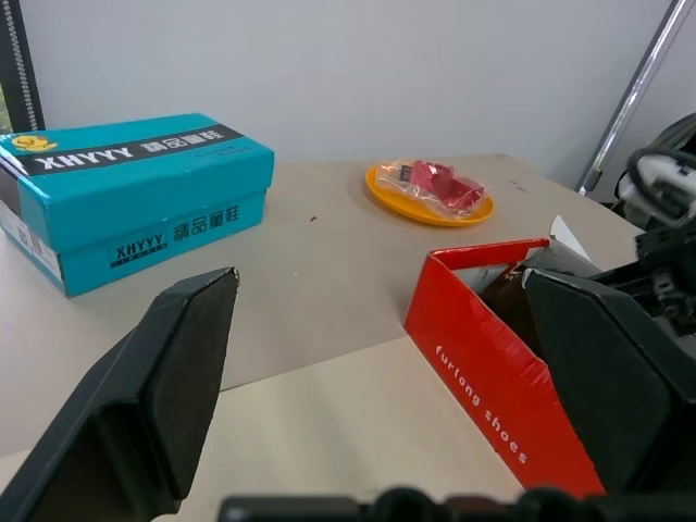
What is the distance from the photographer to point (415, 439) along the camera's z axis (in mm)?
302

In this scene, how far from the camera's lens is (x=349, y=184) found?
0.659 metres

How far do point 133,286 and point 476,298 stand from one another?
0.293 m

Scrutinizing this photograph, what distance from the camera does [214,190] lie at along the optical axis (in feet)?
1.404

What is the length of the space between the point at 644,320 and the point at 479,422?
0.277 metres

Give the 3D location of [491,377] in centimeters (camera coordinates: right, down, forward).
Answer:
(10.3, 8.2, 30.7)

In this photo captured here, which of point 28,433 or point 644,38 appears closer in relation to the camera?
point 28,433

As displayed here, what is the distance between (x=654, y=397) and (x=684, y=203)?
194mm

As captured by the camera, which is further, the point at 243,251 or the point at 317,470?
the point at 243,251

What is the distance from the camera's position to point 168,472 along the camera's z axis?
6.6 cm

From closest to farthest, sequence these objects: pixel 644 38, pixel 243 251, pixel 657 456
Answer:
pixel 657 456 → pixel 243 251 → pixel 644 38

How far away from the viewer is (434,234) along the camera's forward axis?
0.568m

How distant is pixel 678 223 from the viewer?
0.210m

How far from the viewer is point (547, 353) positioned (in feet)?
0.309

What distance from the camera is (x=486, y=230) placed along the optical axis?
0.611 meters

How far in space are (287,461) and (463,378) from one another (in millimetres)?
146

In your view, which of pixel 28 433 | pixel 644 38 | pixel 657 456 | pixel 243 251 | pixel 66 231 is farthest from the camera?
pixel 644 38

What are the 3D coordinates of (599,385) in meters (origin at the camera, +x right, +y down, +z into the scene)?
(0.044, 0.021, 0.074)

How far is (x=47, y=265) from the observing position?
1.162 feet

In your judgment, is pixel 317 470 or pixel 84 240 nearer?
pixel 317 470

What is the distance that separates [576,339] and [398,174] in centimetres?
59.4

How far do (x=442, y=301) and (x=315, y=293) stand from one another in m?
0.130

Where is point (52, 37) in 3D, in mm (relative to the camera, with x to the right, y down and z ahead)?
(-292, -224, 419)
